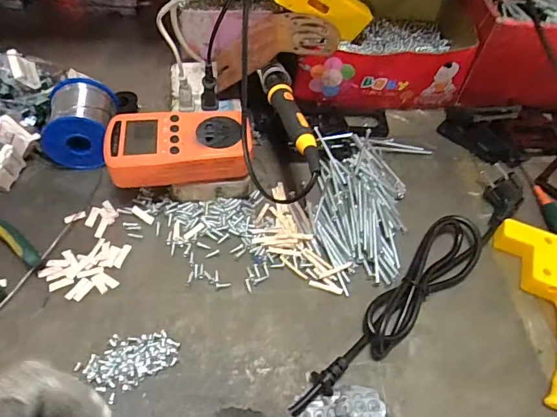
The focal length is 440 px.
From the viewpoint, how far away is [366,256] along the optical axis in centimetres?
40.1

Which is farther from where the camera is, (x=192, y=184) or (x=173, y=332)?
(x=192, y=184)

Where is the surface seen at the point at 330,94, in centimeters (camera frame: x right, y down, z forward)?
(6.0, -13.2, 50.3)

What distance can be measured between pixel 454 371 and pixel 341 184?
0.653ft

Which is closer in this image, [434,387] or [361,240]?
[434,387]

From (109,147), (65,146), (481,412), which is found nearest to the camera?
(481,412)

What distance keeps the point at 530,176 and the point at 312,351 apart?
32.3 cm

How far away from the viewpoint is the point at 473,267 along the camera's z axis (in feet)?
1.308

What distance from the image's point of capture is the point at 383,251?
40.4 cm

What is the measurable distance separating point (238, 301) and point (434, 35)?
0.438 metres

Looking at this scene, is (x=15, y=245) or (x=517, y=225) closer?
(x=15, y=245)

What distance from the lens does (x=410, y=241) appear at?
41.2cm

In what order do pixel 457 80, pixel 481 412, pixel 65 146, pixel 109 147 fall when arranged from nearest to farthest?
1. pixel 481 412
2. pixel 109 147
3. pixel 65 146
4. pixel 457 80

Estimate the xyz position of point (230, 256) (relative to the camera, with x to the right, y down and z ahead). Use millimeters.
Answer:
(-44, 43, 396)

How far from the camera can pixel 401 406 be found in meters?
0.330

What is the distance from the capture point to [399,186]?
446mm

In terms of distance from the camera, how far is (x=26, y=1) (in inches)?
24.06

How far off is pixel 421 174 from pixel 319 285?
7.11 inches

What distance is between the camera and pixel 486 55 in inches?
19.23

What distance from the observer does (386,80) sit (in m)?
0.492

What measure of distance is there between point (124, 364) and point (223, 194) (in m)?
0.169

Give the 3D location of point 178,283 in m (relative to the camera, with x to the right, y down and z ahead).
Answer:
(-0.087, 0.065, 0.378)

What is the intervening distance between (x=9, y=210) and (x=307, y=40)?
33.9cm
